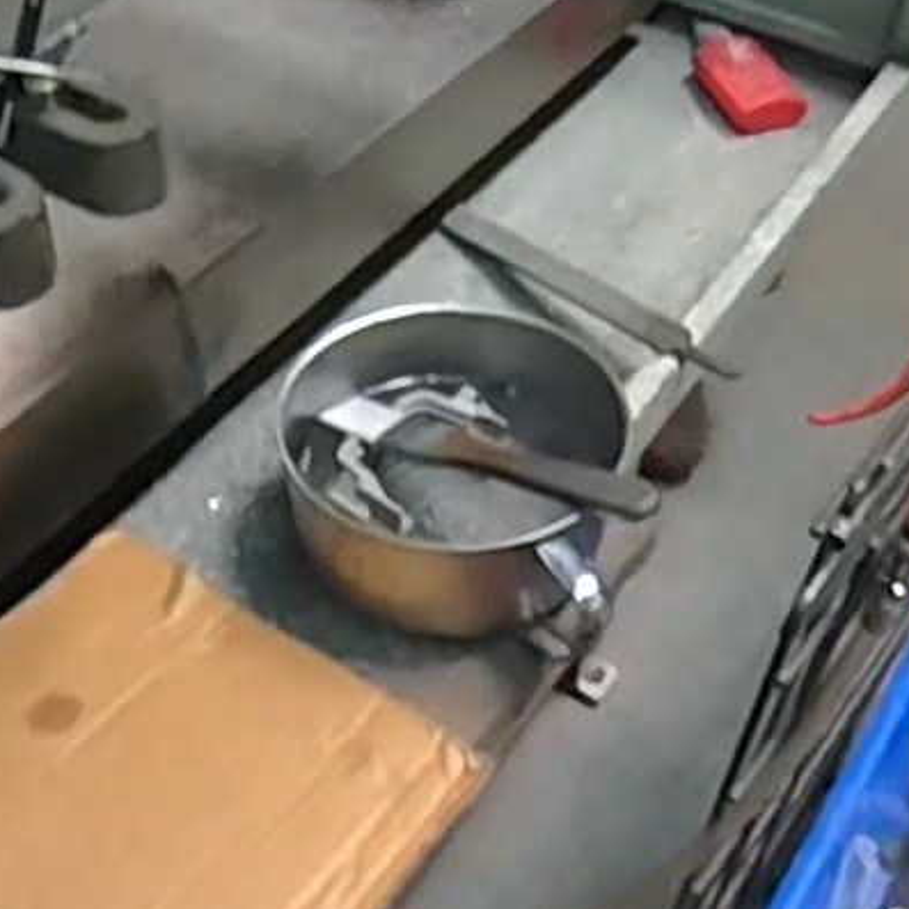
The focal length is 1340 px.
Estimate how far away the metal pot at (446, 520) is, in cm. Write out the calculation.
Endpoints: (455, 304), (455, 644)
Real span ~ 14.8 cm
Span in pixels = 644 - 304 = 340 px
Distance from the camera = focal length * real span / span in pixels = 1340 * 14.8 / 340 = 58.3 cm
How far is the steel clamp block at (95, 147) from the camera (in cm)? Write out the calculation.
Endpoints: (1, 149), (165, 149)
Real span ~ 4.7 cm
Span in pixels = 165 - 1 = 164 px
Distance from the camera = focal length * real span / span in pixels = 1340 * 4.7 / 164 = 38.4 cm
